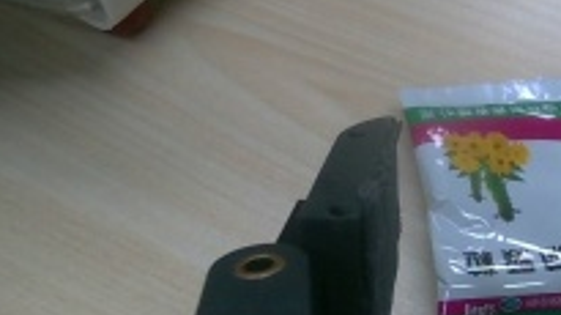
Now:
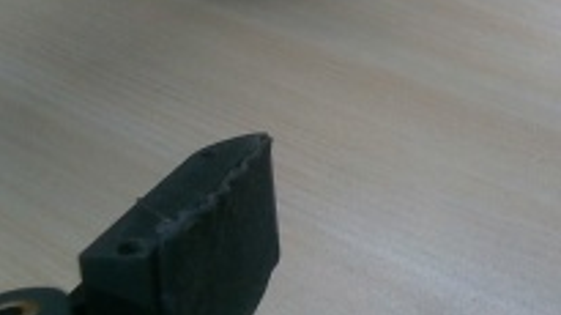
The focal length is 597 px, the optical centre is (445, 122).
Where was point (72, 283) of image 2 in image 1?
out of view
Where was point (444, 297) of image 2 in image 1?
out of view
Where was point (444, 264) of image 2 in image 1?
out of view
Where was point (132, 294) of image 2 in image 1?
on the gripper
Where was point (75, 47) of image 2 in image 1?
out of view
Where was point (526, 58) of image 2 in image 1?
hidden
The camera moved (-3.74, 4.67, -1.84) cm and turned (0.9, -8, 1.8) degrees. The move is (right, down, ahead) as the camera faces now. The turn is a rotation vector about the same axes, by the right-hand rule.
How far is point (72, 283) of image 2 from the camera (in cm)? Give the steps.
Same point in image 1: out of view, so can't triangulate
Estimated depth ≈ 13.8 cm
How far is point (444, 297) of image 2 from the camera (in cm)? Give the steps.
Same point in image 1: out of view, so can't triangulate
Estimated depth ≈ 13.1 cm
